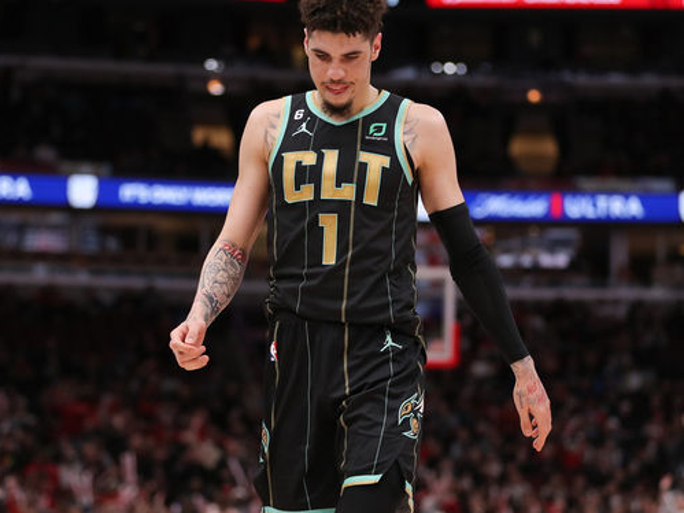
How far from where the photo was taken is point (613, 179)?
60199 mm

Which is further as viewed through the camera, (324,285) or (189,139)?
(189,139)

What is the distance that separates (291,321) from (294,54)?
64.3 metres

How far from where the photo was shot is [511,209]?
58969 mm

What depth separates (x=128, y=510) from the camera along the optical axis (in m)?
36.3

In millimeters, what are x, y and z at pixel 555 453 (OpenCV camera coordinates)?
(4306, 3961, 48502)

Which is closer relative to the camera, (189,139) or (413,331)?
(413,331)

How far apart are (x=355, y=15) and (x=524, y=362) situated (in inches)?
54.3

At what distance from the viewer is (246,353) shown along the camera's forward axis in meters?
62.3

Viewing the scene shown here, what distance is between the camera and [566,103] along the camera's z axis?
72.3 metres

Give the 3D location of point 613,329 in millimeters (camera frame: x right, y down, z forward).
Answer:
(6869, 1856, 60950)

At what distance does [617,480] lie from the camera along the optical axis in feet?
146

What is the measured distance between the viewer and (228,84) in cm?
6877

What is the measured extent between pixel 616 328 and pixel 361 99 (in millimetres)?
52806

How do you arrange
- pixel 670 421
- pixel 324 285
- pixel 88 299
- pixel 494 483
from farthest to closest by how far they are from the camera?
pixel 88 299 > pixel 670 421 > pixel 494 483 > pixel 324 285

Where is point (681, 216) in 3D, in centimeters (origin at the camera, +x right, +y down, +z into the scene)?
(833, -99, 5900)

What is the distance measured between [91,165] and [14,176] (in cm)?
234

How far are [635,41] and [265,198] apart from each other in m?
67.8

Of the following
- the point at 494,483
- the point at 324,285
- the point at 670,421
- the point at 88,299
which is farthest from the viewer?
the point at 88,299

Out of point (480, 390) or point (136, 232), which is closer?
point (480, 390)

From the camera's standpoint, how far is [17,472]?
41828 mm

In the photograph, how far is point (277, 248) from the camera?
8674 mm

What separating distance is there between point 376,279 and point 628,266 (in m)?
57.0
